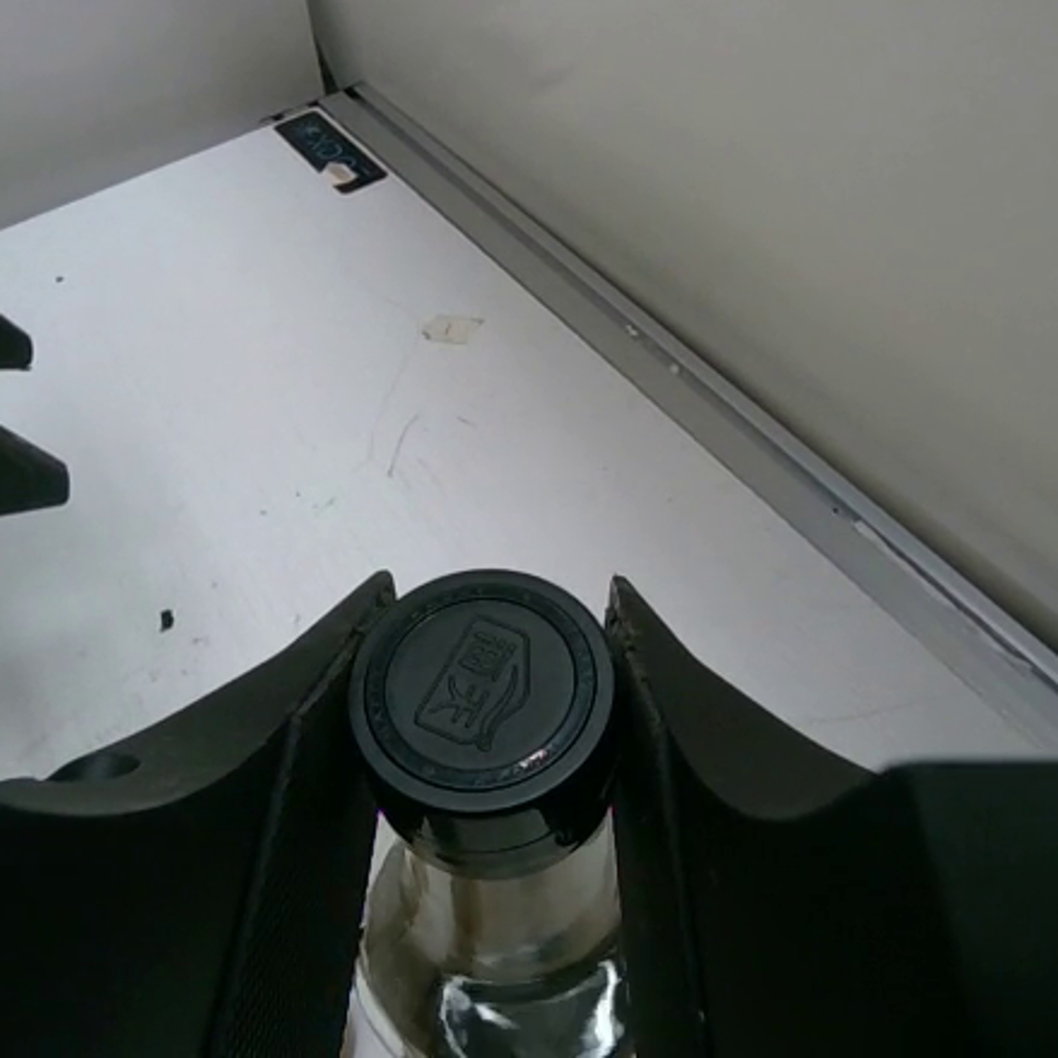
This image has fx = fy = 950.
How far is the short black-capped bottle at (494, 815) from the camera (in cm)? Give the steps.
Actual span ≈ 2.6 cm
Endpoints: (387, 818), (608, 813)
Span in pixels = √((608 − 387)² + (818 − 813)²) = 221 px
Depth = focal length × actual span ÷ span in pixels = 950 × 2.6 ÷ 221 = 11.2 cm
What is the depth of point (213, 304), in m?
0.54
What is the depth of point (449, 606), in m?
0.11
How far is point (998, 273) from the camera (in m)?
0.33
